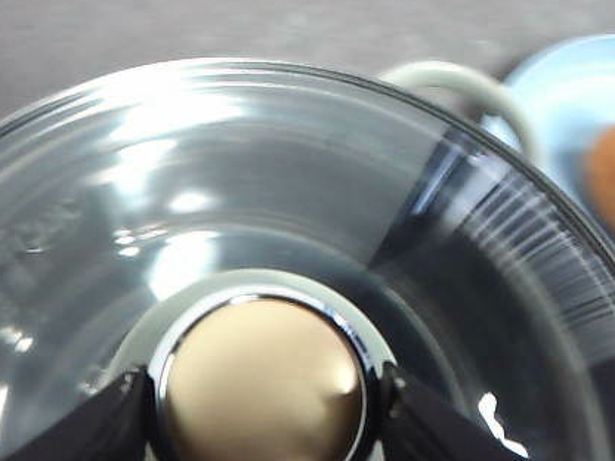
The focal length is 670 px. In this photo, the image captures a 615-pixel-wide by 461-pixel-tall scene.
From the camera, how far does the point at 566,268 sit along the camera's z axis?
21.6 centimetres

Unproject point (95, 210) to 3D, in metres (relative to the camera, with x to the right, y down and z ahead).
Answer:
(-0.070, -0.007, 0.219)

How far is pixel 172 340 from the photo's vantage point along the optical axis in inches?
4.79

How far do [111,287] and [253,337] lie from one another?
0.403ft

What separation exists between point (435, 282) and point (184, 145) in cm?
10.0

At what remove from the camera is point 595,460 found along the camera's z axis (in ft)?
0.673

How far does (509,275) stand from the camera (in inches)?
8.86

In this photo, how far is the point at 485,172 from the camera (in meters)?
0.225

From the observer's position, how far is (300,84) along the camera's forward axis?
22.8cm

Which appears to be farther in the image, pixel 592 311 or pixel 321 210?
pixel 321 210

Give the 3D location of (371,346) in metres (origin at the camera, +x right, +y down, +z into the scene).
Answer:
(0.015, 0.026, 0.153)

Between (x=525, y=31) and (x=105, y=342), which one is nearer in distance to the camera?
(x=105, y=342)

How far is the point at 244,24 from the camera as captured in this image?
1.299ft

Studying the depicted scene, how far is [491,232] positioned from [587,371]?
0.052 metres

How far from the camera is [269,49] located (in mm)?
391

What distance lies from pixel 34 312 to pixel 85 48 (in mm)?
208

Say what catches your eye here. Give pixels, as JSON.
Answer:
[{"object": "glass lid", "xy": [59, 266]}]

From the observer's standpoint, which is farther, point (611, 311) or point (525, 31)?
point (525, 31)
